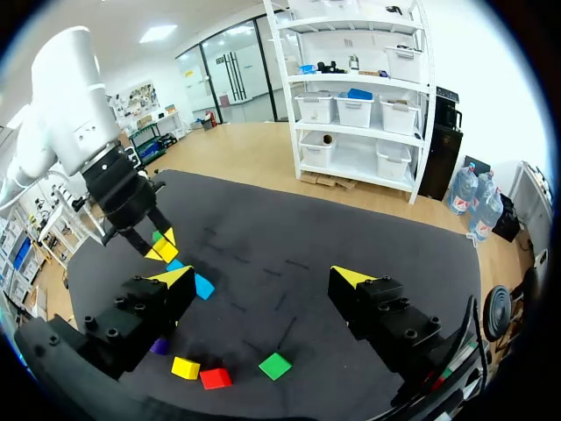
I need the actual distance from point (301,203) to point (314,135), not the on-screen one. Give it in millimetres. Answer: 1319
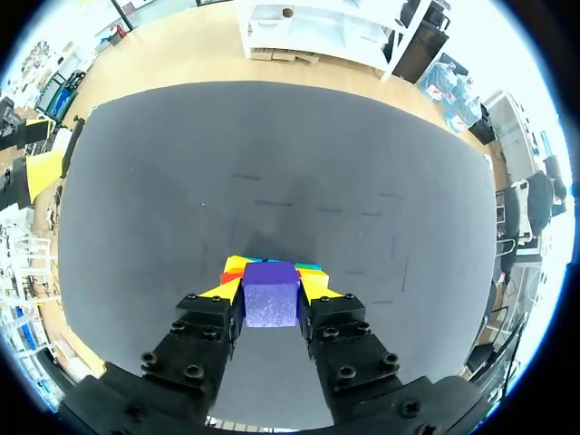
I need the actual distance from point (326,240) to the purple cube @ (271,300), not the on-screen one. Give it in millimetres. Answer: 162
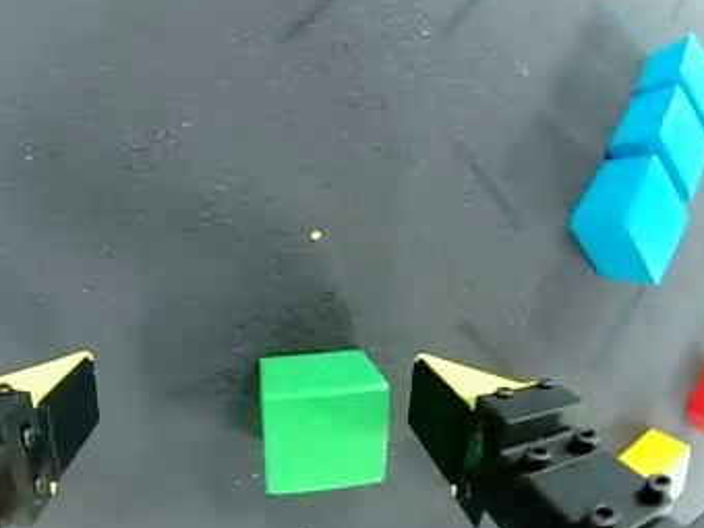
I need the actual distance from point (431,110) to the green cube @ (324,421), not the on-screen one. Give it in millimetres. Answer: 94
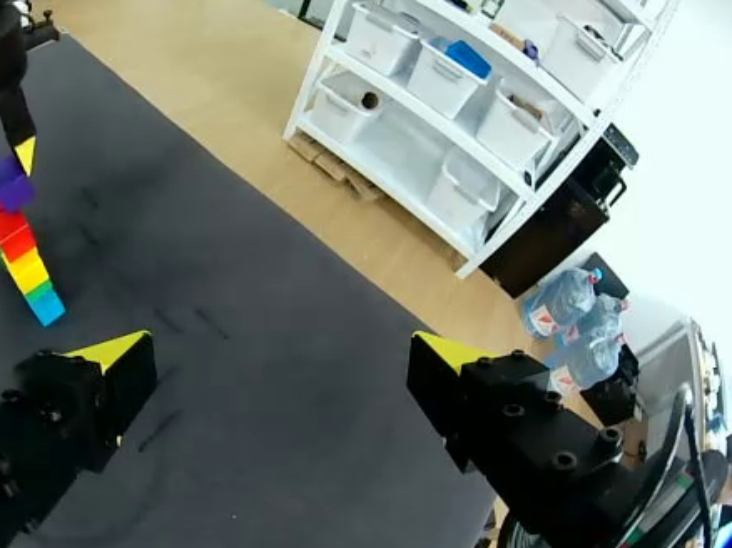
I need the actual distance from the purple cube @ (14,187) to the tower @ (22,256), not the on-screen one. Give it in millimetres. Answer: 58
